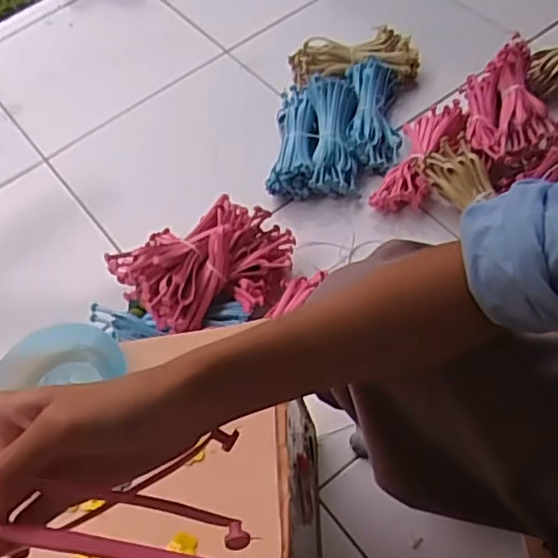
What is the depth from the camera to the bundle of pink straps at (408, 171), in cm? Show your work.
Opposite edges: (454, 98), (394, 214)
True size across the line of sight: about 20.1 cm
Apparent size = sqrt((454 - 394)^2 + (214 - 98)^2) = 131 px
Focal length: about 620 px
Depth = focal length * true size / apparent size = 620 * 20.1 / 131 = 95.1 cm
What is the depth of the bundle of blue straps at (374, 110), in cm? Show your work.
Opposite edges: (369, 58), (379, 175)
True size across the line of sight: about 18.9 cm
Apparent size = sqrt((379 - 369)^2 + (175 - 58)^2) = 117 px
Depth = focal length * true size / apparent size = 620 * 18.9 / 117 = 100.2 cm
